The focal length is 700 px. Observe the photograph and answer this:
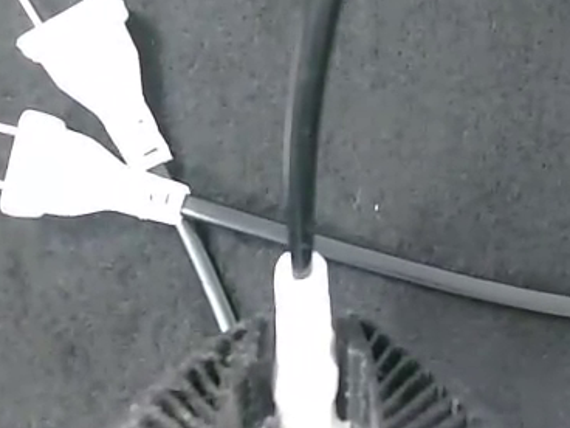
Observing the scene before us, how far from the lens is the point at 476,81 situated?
0.540 ft

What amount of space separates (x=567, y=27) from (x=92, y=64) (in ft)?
0.37

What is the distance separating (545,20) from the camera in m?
0.16

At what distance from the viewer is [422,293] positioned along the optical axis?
164 mm

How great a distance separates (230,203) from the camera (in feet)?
0.56

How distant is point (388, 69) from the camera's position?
168 mm

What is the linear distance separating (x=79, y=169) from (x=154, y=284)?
0.104ft

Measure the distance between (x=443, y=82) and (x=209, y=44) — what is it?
0.06m

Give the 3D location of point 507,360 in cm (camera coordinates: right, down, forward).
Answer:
(5.2, 3.4, 16.0)

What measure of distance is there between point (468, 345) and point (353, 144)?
55mm

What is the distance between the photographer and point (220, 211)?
0.17 meters

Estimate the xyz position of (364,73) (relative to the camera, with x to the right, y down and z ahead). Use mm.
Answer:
(19, -33, 168)

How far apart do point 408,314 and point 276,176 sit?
0.05m

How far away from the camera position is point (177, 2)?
0.577 feet

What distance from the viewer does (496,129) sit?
163mm

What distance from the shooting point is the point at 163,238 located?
0.570ft

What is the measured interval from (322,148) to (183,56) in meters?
0.04

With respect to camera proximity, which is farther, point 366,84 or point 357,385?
point 366,84

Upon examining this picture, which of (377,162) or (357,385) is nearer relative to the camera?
(357,385)

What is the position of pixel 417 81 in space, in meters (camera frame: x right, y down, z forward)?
(0.031, -0.032, 0.167)

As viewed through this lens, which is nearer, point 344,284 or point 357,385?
point 357,385
